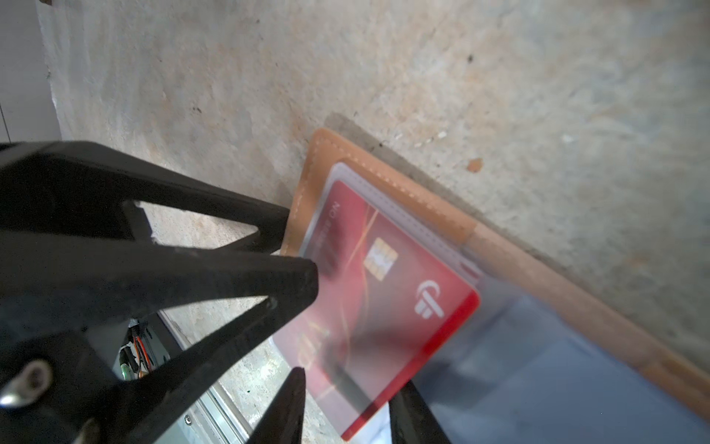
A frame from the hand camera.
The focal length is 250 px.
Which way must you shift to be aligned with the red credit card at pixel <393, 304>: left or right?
Right
